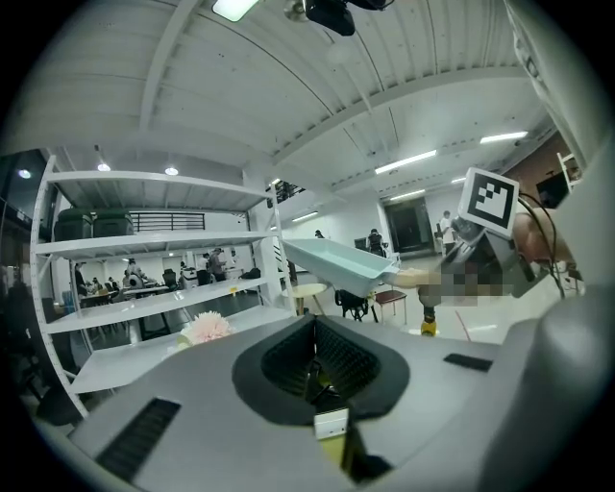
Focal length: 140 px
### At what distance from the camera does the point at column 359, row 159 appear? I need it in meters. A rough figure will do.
2.65 meters

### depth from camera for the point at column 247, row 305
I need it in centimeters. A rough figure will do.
298 centimeters

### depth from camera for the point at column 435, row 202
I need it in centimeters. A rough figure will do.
483 centimeters

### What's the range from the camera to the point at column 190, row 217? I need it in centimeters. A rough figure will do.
536 centimeters

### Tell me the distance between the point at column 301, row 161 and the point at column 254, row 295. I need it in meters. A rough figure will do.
3.41 meters

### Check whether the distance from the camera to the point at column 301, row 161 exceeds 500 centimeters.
no

